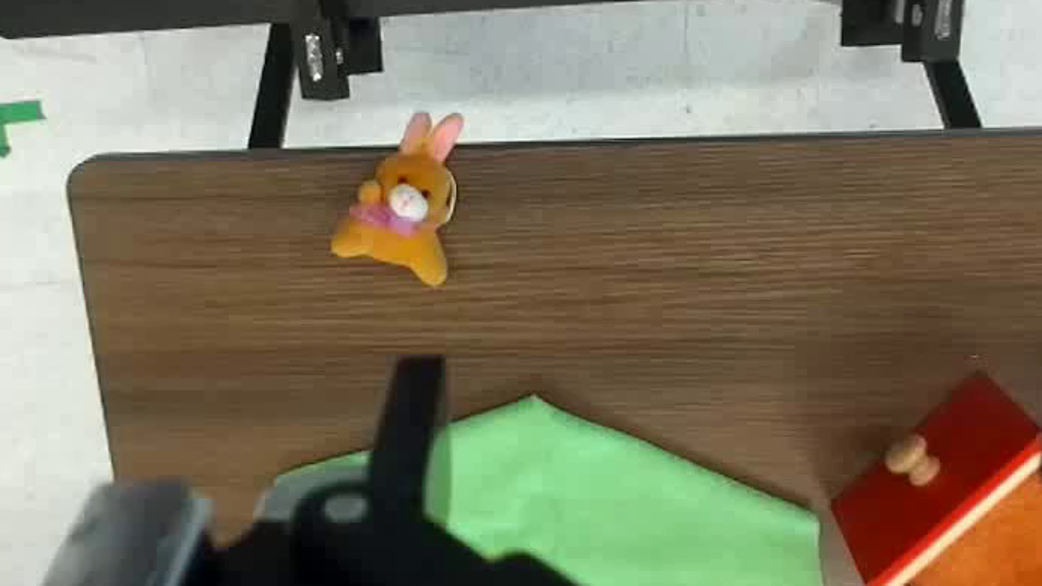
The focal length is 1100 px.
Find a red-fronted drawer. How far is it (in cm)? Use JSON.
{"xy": [958, 482], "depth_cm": 57.9}
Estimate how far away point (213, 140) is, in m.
1.278
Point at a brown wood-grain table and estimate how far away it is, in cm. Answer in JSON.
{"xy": [734, 256], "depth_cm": 59.4}
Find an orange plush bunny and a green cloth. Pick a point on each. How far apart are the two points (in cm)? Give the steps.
Orange plush bunny: at (402, 217), depth ~ 54.4 cm
Green cloth: at (627, 526), depth ~ 63.4 cm
Difference across the image ~ 20.8 cm
Depth difference = 63.4 - 54.4 = 9.0 cm
Straight-line distance = sqrt(difference across the image**2 + depth difference**2) = sqrt(20.8**2 + 9.0**2) = 22.7 cm
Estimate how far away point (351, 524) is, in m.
0.113
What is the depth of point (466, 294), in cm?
59.1
